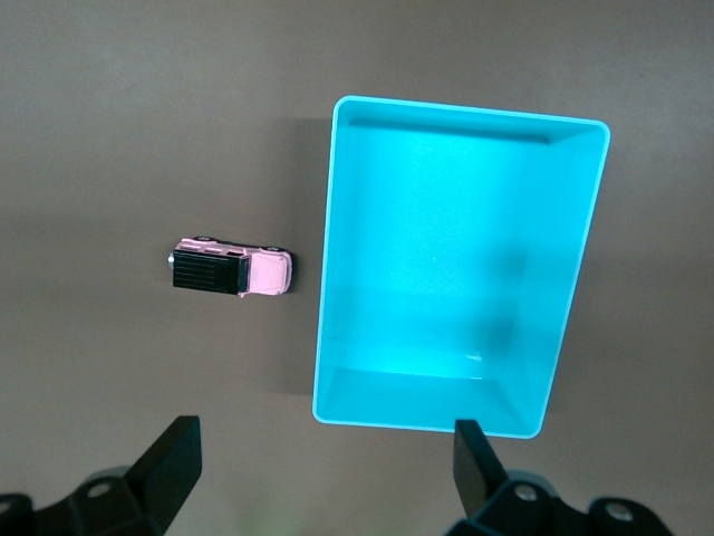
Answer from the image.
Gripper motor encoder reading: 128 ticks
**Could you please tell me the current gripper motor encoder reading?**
The gripper motor encoder reads 128 ticks.

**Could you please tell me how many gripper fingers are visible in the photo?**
There are two gripper fingers visible.

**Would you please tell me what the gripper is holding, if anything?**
The gripper is not holding anything.

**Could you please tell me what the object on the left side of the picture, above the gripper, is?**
A pink and black toy car

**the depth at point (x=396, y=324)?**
That's 51.0 cm.

